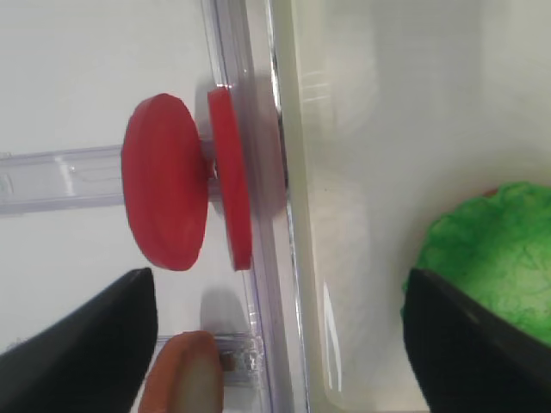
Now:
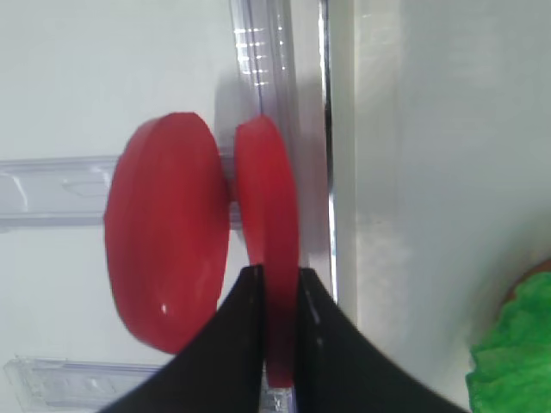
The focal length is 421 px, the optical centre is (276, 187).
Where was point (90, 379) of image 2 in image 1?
hidden
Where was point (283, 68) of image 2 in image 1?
[245, 71]
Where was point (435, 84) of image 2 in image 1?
[354, 79]
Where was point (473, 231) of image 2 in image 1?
[394, 191]
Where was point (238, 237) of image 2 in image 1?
[214, 209]
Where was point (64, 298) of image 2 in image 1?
[66, 275]
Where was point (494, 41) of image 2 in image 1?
[391, 46]
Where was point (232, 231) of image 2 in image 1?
[209, 202]
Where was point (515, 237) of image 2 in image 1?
[425, 194]
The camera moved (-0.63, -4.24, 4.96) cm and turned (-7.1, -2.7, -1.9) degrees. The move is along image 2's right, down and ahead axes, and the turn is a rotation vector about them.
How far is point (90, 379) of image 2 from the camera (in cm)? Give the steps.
Same point in image 1: hidden, so can't triangulate
Estimated depth ≈ 25.3 cm
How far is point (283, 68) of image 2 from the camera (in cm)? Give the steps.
Same point in image 1: (245, 71)
Lens distortion: small
Without the rotation = (245, 71) rotated by (7.1, 2.7, 1.9) degrees = (269, 12)
Disparity in y = 12 − 68 = -56 px
Pixels from centre = 12 − 187 = -175 px
Depth = (focal length × move down − pixels from centre × move ahead) / disparity = (421 × (-4.24) − (-175) × 4.96) / (-56) = (-1785.04 − (-868)) / (-56) = -917.04 / (-56) = 16.4 cm
